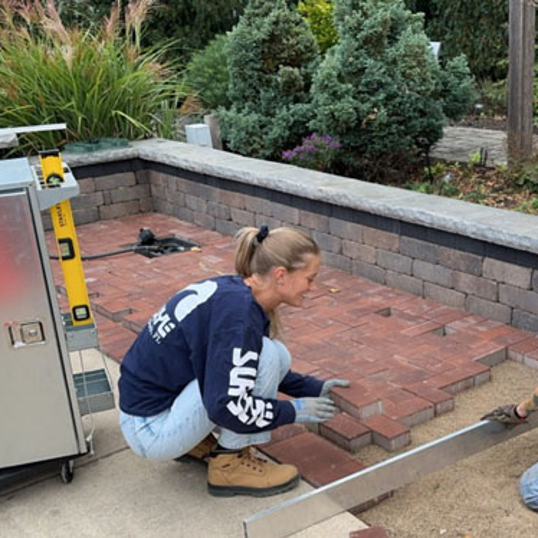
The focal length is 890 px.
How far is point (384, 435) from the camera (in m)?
3.461
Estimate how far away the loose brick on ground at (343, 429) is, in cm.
347.9
